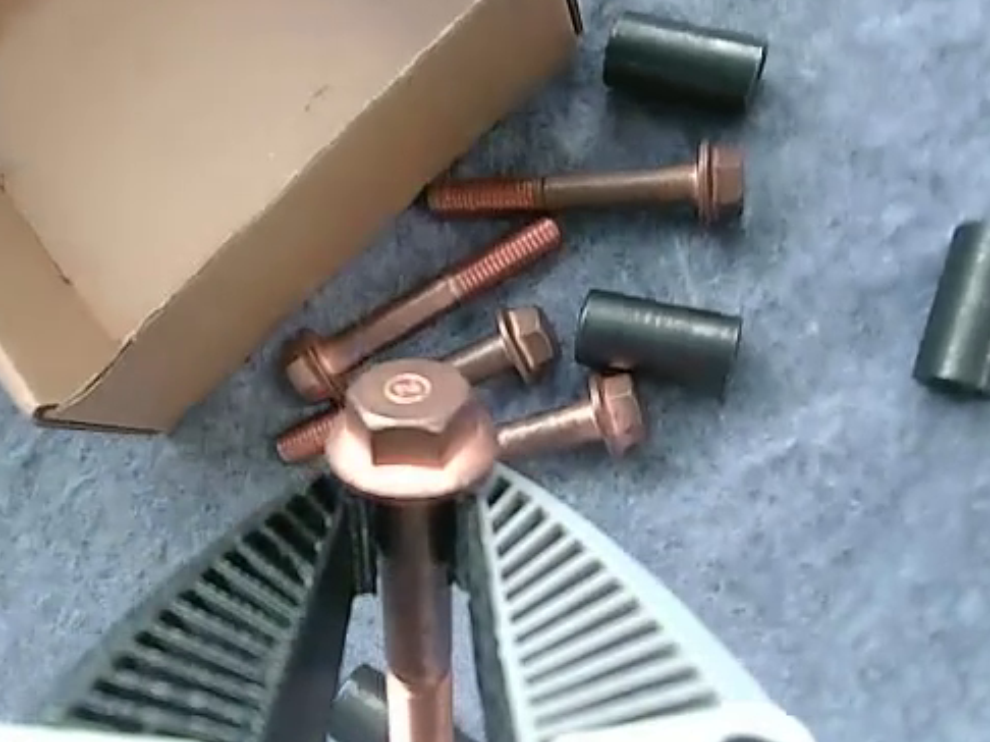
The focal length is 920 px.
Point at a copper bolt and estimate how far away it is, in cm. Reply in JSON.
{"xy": [316, 361], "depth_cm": 22.5}
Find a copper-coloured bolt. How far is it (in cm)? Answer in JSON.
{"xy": [709, 186], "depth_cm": 20.4}
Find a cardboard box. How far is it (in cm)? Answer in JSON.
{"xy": [135, 86], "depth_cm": 26.6}
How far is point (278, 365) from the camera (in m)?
0.243
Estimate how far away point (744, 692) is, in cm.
8.4
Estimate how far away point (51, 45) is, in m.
0.276
